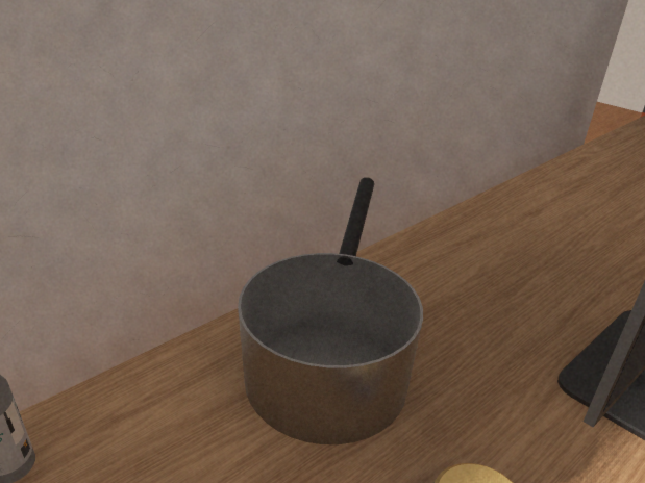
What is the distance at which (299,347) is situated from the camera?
0.71 m

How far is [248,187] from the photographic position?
88.5 cm

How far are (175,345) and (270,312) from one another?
13.1 cm

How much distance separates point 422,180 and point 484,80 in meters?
0.24

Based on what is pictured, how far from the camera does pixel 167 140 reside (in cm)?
74.9

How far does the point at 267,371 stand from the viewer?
1.831ft

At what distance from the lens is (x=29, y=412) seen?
600mm

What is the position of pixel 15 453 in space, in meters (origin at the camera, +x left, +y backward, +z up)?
(0.296, -0.514, -0.204)

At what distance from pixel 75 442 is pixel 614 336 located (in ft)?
2.19

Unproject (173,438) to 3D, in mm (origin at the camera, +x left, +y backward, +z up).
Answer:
(159, -581, -211)

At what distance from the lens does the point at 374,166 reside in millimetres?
1081

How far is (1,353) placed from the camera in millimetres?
707

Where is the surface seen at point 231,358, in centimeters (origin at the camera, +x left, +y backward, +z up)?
(11.4, -68.9, -14.7)

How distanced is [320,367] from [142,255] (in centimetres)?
39.0

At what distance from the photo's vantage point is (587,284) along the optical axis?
860mm

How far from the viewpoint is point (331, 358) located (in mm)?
692
